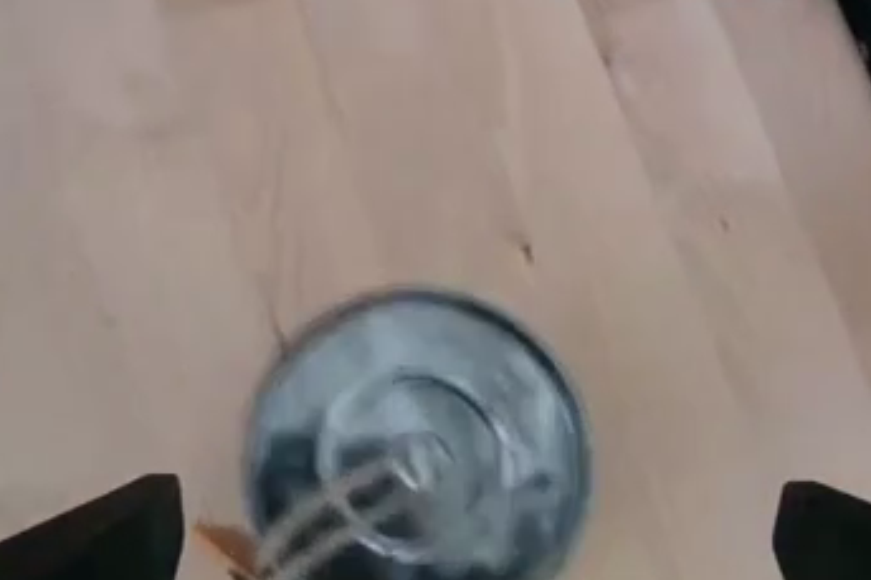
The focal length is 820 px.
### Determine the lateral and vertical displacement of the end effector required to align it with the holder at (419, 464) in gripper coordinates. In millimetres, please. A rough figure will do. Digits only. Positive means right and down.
(-6, 23)

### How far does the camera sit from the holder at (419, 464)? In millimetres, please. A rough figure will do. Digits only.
174

